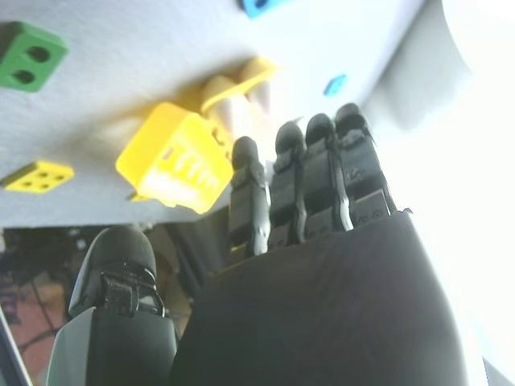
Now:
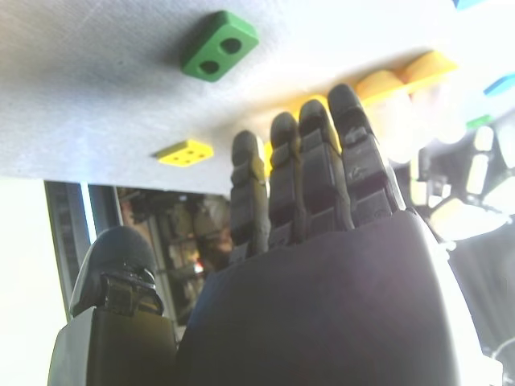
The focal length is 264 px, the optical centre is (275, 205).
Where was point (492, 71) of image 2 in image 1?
[321, 73]
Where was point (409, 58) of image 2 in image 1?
[239, 63]
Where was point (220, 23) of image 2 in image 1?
[16, 32]
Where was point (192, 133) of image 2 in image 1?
[39, 152]
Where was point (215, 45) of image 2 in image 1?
[19, 54]
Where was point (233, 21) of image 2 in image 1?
[30, 30]
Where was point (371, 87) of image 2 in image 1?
[211, 90]
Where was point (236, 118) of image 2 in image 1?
[85, 132]
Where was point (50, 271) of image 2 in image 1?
out of view
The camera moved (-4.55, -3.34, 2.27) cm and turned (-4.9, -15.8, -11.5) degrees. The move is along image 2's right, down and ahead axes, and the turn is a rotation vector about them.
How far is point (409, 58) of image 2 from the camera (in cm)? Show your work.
Same point in image 1: (239, 63)
Lens distortion: small
Without the rotation = (239, 63) rotated by (4.9, 15.8, 11.5) degrees = (345, 33)
Parallax in x = 345 - 409 = -64 px
Pixels from centre = 345 - 275 = 70 px
Depth = (focal length * move right - pixels from centre * move ahead) / parallax = (264 * (-4.55) - 70 * 2.27) / (-64) = (-1201.2 - 158.9) / (-64) = -1360.1 / (-64) = 21.3 cm
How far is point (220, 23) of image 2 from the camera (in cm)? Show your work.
Same point in image 1: (16, 32)
Lens distortion: too large to triangulate
Depth by eye ~ 12.3 cm
